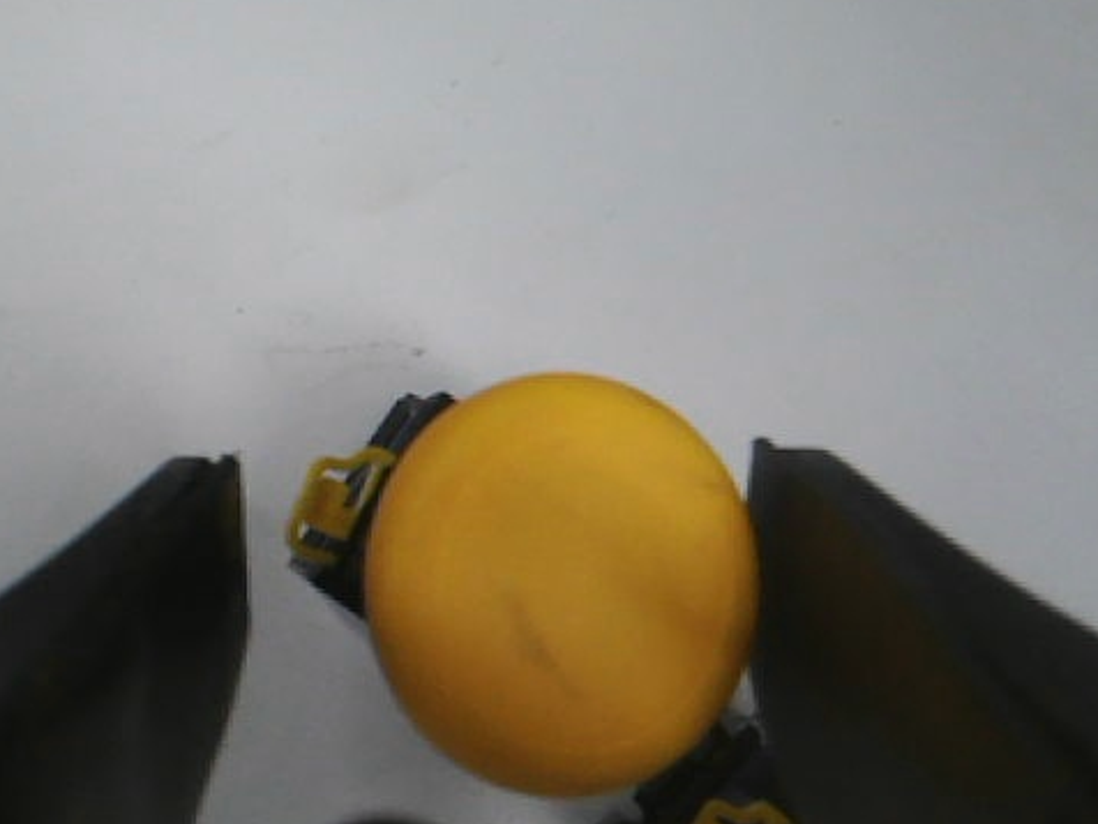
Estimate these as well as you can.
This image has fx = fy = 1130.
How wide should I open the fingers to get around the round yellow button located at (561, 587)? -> 1.5 in
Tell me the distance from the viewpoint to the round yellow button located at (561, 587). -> 4.2 in
